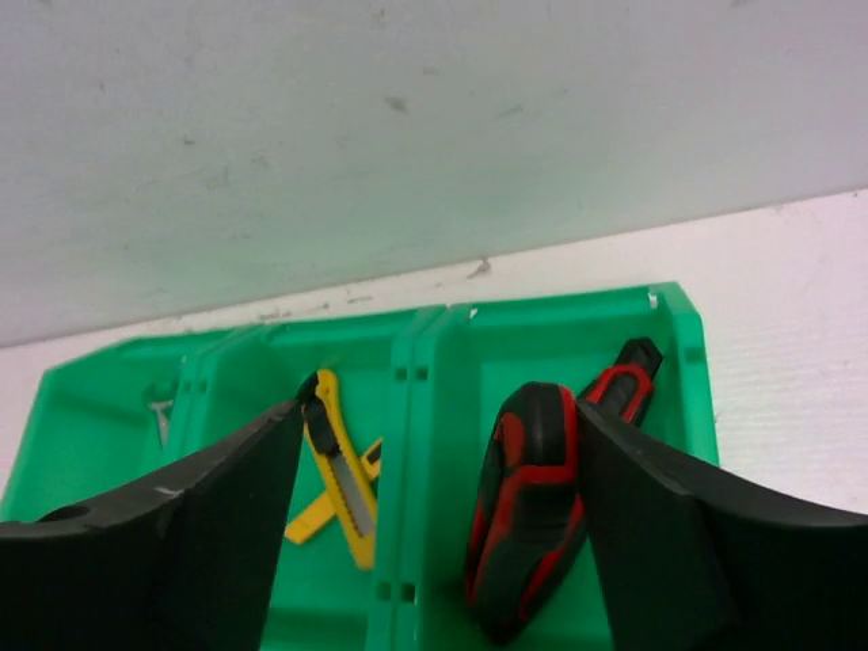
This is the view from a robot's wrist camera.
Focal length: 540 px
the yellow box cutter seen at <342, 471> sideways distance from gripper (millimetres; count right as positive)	-52
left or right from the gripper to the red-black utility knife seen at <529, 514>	right
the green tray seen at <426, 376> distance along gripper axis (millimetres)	68
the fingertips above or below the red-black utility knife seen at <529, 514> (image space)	above
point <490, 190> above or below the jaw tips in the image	above
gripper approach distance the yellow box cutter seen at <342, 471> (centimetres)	5.7
